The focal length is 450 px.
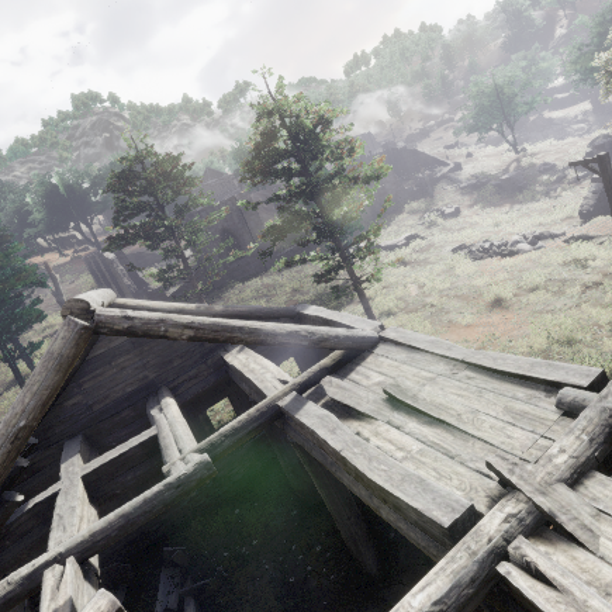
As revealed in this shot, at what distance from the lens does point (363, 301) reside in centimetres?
1977

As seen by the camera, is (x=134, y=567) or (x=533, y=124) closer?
(x=134, y=567)

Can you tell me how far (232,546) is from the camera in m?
11.9

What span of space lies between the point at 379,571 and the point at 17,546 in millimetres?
6941

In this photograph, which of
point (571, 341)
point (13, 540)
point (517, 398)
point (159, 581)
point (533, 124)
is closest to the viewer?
point (517, 398)

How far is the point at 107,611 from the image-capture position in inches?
208

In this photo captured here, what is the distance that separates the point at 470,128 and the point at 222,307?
44637 mm

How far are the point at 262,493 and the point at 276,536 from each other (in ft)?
4.92

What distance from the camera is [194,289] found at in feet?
84.4

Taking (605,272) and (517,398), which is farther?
(605,272)

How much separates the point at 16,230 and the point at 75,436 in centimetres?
7651

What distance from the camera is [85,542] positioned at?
23.1 feet

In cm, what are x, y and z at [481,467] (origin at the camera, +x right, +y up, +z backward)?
(198, -180, -517)

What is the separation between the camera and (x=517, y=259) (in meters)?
22.0

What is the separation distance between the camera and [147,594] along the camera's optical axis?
441 inches

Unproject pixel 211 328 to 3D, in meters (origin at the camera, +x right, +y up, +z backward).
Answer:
(-1.57, -0.35, -7.65)

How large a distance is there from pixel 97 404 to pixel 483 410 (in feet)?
30.5

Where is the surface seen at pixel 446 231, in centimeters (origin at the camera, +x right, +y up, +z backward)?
(1084, 581, -3394)

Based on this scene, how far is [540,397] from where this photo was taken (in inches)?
227

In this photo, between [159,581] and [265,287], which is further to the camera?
[265,287]

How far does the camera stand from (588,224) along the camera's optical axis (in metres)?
25.2

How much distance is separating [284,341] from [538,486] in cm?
470

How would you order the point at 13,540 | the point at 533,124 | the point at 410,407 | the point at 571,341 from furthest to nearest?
the point at 533,124 → the point at 571,341 → the point at 13,540 → the point at 410,407
